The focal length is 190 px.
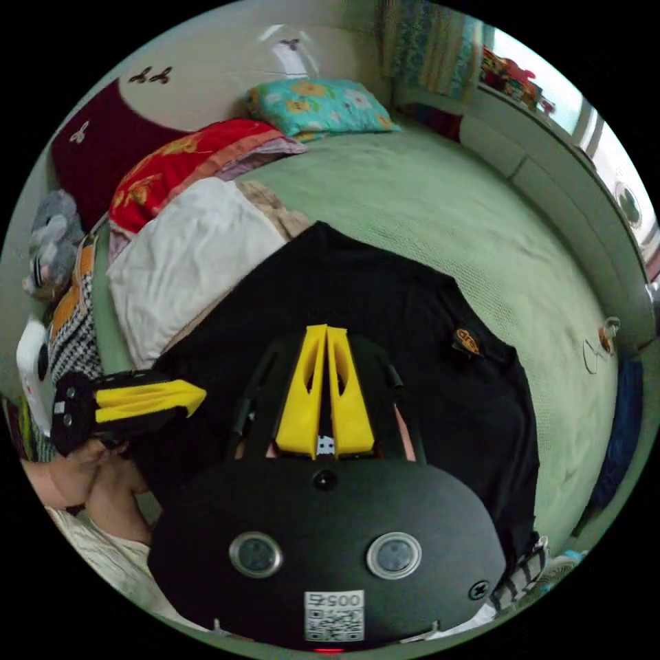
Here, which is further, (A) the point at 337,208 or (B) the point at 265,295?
(A) the point at 337,208

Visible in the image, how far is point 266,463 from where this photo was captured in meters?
0.047

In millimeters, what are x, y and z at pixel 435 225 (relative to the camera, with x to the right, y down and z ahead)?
(200, -209, 306)

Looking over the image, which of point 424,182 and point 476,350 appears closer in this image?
point 476,350

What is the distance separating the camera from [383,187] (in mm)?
349

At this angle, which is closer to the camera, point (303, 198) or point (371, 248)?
point (371, 248)

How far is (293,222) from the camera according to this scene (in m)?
0.262

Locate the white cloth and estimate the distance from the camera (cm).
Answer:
(189,254), 22.5 cm

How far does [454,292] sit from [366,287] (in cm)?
13.2

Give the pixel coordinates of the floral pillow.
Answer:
(320,106)

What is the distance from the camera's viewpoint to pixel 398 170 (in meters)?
0.390

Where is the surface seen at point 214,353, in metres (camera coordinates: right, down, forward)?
(-0.145, 0.024, 0.208)

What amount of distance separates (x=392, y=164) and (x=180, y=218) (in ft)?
1.773

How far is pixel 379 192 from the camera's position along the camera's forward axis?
0.339m

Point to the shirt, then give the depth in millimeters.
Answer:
[385, 302], 237 millimeters

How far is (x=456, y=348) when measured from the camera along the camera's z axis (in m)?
0.211

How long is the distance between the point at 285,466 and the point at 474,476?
10.86 inches

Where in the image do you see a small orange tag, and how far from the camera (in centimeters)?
[467, 341], 20.9 centimeters

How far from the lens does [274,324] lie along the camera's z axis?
219 mm

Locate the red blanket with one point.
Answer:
[179, 162]

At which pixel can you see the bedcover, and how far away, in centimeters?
(440, 199), 34.7 centimeters

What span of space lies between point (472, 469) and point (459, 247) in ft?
1.183

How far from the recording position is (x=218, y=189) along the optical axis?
0.256 metres
